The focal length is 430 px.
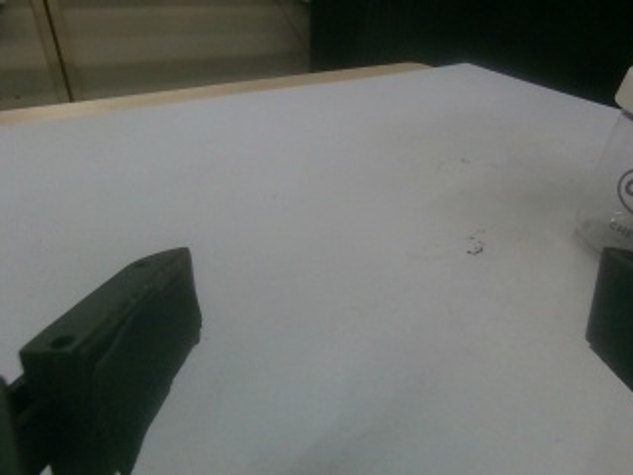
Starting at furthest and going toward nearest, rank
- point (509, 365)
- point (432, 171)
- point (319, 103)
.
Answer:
point (319, 103) → point (432, 171) → point (509, 365)

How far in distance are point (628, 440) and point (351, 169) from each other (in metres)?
0.233

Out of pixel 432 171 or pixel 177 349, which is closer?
pixel 177 349

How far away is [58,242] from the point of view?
23.3cm

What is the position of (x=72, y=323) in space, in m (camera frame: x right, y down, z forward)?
(-0.035, 0.012, 0.064)

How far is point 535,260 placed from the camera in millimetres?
245

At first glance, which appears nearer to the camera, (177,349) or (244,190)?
(177,349)

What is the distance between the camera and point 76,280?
211 millimetres

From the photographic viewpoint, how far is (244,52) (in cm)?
164.7

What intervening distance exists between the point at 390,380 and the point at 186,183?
19.1 centimetres

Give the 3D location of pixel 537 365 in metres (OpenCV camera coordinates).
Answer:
(0.097, 0.056, 0.181)

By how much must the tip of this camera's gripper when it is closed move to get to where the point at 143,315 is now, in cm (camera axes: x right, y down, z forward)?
(-4.6, 0.5, -4.1)

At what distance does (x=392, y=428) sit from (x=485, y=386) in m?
0.045

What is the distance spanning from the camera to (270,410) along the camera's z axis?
15.8cm

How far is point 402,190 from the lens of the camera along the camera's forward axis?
303mm

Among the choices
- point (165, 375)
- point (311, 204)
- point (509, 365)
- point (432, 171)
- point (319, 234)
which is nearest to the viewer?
point (165, 375)

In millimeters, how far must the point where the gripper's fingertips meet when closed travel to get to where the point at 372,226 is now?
152

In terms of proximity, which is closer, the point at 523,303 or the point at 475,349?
the point at 475,349

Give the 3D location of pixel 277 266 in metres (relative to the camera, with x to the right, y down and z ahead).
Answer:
(-0.020, 0.015, 0.227)

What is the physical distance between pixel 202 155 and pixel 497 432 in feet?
0.868

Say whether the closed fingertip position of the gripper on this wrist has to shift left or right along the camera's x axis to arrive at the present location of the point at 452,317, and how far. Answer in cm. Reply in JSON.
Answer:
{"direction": "right", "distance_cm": 4.7}

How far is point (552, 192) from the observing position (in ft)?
1.035

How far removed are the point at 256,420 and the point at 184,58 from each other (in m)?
1.597

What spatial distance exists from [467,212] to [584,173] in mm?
151

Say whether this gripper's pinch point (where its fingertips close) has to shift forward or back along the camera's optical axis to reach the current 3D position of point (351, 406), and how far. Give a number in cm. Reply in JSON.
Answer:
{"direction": "forward", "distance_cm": 4.9}

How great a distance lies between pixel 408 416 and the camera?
0.158 metres

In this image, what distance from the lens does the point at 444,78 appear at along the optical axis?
1.880 feet
